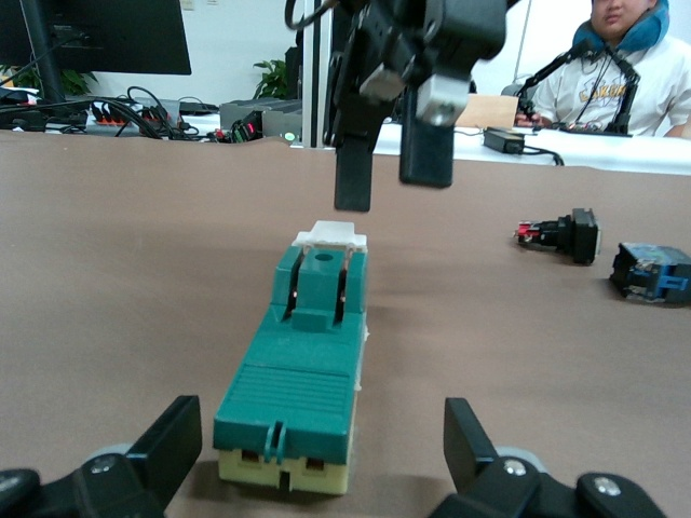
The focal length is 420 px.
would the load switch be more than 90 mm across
nope
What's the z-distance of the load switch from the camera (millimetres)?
148 mm
